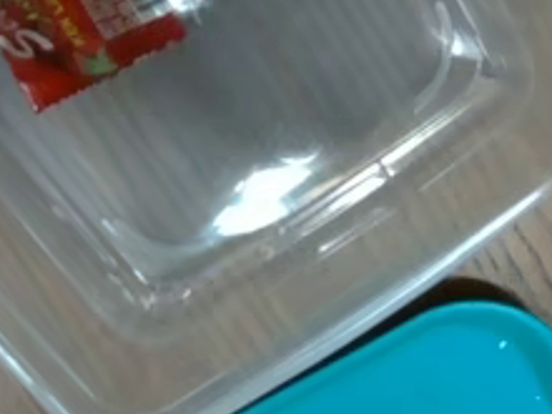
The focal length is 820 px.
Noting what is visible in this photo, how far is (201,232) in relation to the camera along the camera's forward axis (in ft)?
1.056

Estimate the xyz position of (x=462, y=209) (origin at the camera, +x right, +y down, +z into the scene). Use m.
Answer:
(0.076, 0.001, 0.321)

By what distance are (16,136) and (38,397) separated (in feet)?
0.380

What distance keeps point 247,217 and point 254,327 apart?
0.148 ft

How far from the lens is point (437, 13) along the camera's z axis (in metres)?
0.308

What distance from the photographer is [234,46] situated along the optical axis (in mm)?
308

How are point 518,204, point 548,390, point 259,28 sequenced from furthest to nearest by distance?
1. point 548,390
2. point 259,28
3. point 518,204

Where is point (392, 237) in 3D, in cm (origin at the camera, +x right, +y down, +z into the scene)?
(4.7, 1.2, 32.4)

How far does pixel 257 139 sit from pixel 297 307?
0.069m

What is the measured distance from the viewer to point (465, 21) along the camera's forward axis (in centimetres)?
30.8

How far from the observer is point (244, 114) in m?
0.313

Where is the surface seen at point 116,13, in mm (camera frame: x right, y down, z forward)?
(-51, -63, 285)

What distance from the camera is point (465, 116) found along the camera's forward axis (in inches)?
12.39

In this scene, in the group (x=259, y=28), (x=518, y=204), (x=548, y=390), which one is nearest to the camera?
(x=518, y=204)

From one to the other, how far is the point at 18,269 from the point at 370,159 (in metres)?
0.138

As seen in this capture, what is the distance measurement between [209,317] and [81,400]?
0.096m

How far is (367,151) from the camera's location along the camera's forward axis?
31.7cm

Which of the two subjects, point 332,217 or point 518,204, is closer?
point 518,204

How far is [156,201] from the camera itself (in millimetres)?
319

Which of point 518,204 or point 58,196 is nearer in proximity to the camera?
point 518,204

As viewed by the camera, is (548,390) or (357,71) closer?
(357,71)

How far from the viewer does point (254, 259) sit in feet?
1.065

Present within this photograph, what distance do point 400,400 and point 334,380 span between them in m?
0.030
